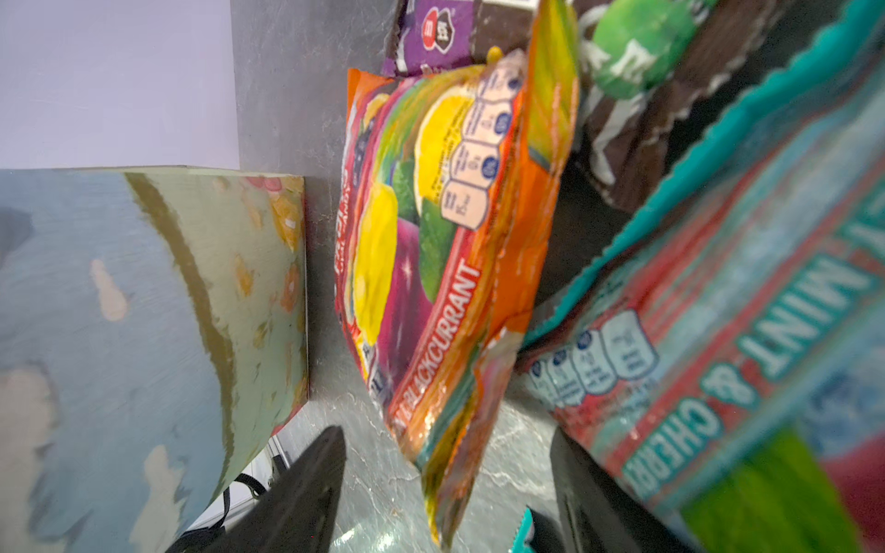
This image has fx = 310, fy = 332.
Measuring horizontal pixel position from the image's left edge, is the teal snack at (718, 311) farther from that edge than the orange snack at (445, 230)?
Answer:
yes
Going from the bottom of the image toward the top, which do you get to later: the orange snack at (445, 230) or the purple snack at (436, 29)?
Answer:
the purple snack
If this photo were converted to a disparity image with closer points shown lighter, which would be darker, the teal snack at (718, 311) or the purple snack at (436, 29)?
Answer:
the purple snack
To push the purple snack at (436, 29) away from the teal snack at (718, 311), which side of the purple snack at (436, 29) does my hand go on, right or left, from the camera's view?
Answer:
right
